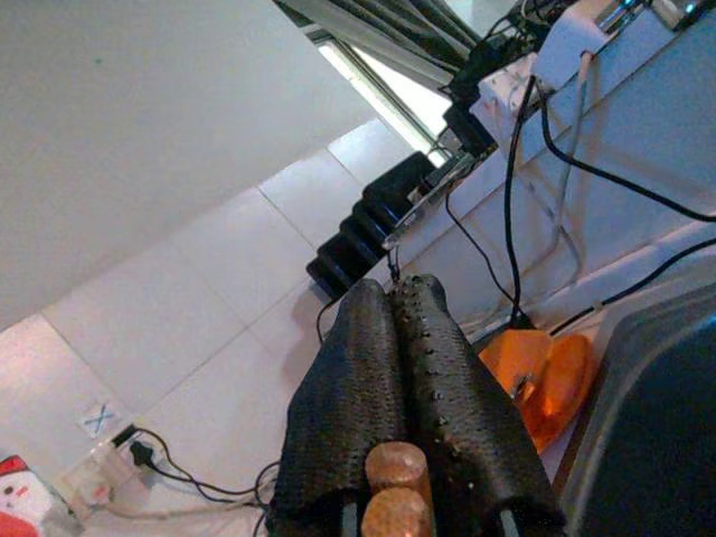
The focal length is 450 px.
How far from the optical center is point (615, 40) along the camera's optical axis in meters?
0.39

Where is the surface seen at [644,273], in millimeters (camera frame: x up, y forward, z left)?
(-12, 502, -323)

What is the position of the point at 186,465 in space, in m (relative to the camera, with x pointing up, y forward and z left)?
(-0.355, 0.783, 0.298)

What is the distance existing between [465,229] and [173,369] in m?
0.60

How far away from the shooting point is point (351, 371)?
0.07m

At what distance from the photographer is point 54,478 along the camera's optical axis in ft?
2.29

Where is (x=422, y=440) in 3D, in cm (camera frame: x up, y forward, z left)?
(-2.4, 6.1, -0.9)

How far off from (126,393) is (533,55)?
821mm

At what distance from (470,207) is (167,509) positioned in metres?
0.68

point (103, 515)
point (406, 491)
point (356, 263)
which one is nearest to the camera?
point (406, 491)

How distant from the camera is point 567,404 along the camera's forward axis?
1.402ft

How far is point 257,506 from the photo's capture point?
80.4 centimetres

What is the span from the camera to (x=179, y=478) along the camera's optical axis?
2.513 ft

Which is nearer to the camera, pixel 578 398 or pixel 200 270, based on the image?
pixel 578 398

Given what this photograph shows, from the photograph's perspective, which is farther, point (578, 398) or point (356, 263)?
point (356, 263)

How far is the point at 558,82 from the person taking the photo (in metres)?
0.43

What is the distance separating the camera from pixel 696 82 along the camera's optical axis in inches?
14.77

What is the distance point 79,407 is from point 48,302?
0.665 feet

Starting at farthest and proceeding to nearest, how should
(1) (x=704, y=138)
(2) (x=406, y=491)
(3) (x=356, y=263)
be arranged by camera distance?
1. (3) (x=356, y=263)
2. (1) (x=704, y=138)
3. (2) (x=406, y=491)

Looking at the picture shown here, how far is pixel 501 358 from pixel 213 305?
61.3 centimetres

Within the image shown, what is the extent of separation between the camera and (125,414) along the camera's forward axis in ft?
2.56

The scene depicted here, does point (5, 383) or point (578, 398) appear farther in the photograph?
point (5, 383)

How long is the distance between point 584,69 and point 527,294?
0.31 meters
